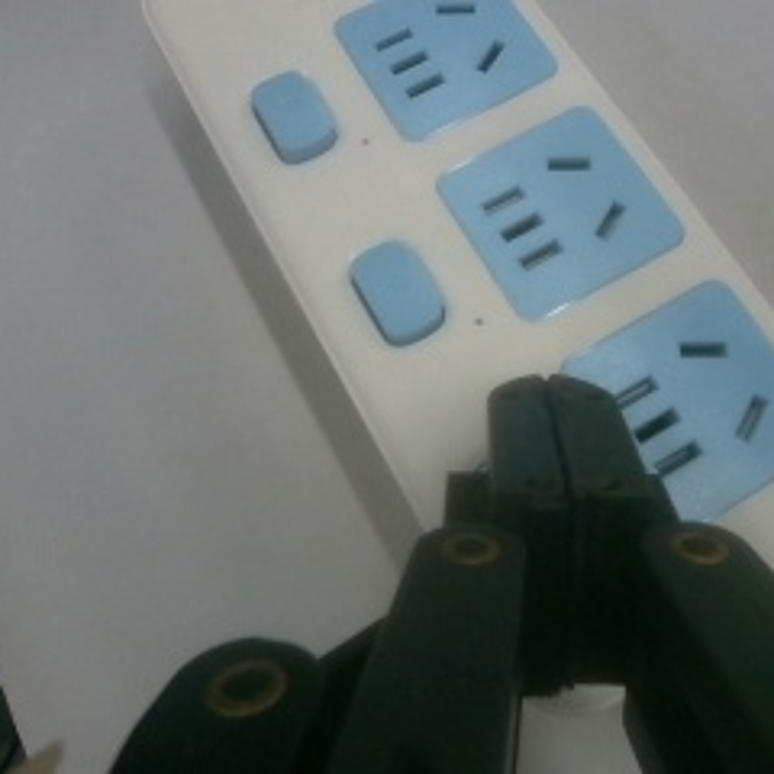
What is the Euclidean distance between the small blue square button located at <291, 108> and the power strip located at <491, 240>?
4.5 centimetres

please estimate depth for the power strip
12.2 centimetres

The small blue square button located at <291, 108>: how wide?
1.2 centimetres

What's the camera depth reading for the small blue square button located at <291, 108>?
12.8 centimetres

